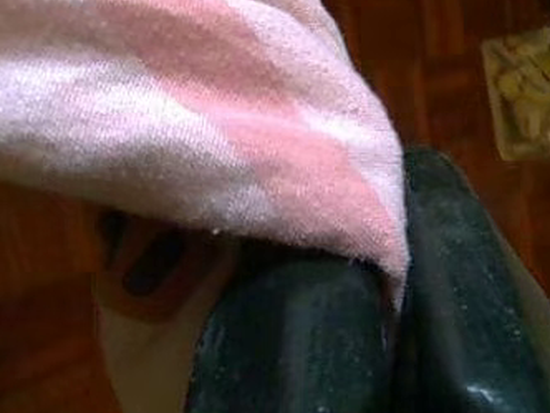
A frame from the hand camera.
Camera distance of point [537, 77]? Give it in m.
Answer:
1.097
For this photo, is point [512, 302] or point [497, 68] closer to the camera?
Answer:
point [512, 302]
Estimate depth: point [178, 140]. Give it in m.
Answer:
0.057
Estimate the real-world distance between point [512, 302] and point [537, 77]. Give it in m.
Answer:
1.145
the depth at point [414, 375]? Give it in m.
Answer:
0.062
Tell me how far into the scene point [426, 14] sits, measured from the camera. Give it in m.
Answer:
0.962
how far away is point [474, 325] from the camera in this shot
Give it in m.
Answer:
0.059
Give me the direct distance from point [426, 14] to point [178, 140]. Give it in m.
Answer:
0.977
